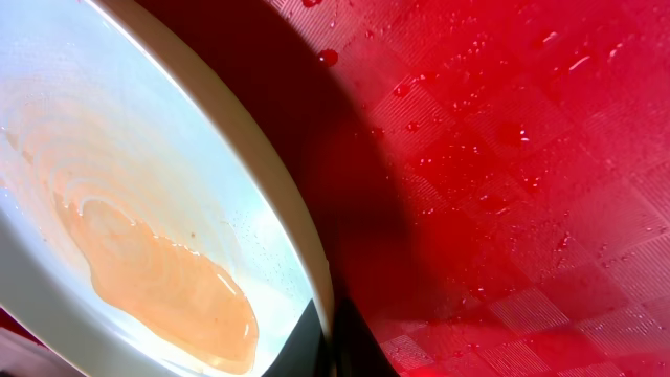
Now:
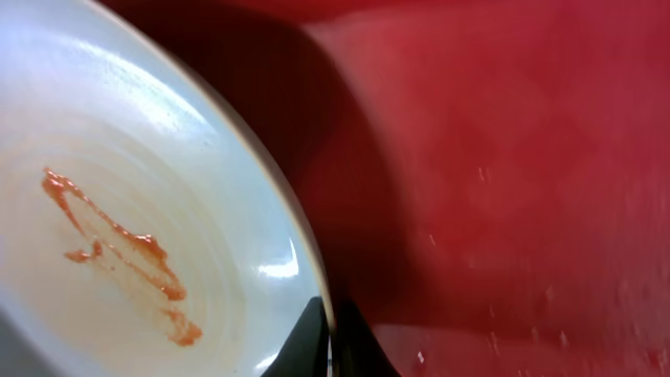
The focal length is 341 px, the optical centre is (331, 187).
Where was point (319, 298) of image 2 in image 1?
on the gripper
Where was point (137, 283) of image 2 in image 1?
out of view
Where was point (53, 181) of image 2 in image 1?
out of view
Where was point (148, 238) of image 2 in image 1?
out of view
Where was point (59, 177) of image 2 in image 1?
out of view
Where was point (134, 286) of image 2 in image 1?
out of view
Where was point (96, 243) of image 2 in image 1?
out of view
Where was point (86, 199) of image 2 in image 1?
out of view
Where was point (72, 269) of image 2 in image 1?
out of view
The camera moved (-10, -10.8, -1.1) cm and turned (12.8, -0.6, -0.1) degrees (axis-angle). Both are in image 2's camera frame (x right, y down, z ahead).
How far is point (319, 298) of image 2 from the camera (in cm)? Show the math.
In image 1: it moves with the camera, so can't triangulate
Depth ≈ 8.8 cm
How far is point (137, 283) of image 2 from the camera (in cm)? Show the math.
In image 1: out of view, so can't triangulate
Depth ≈ 12.1 cm
